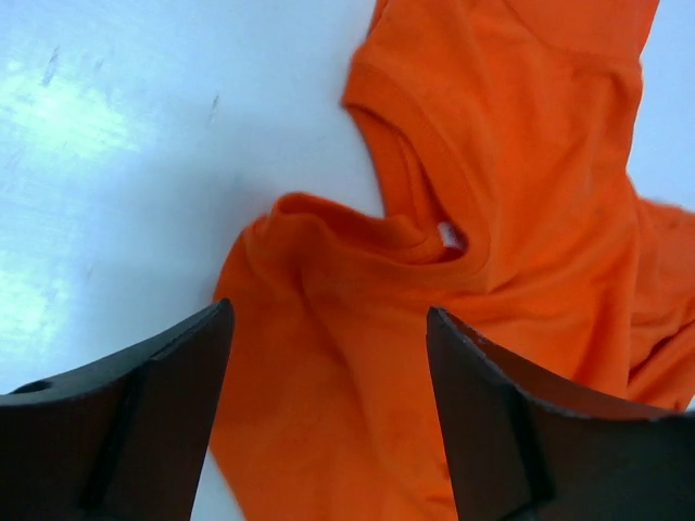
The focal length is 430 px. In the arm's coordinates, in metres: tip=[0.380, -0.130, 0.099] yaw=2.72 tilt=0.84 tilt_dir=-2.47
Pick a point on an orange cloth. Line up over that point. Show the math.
Orange cloth: pixel (493, 107)
Going straight down, the gripper lands at: (267, 275)
Error right in the picture ≈ 0.139 m
Error up in the picture ≈ 0.094 m
Picture right, in the arm's axes = (cos(yaw), sin(yaw)) = (cos(2.72), sin(2.72)) = (-0.912, 0.409)
Picture up, in the arm's axes = (-sin(yaw), cos(yaw)) = (-0.409, -0.912)
Move = error right × picture right + error up × picture up = 0.139 × (-0.912, 0.409) + 0.094 × (-0.409, -0.912) = (-0.165, -0.029) m
New position = tip + move = (0.380, -0.130) + (-0.165, -0.029) = (0.215, -0.159) m
Length of the move = √((-0.165)² + (-0.029)²) = 0.168 m
Lined up to begin with (within 0.02 m)? 0.168 ≥ 0.02, so no
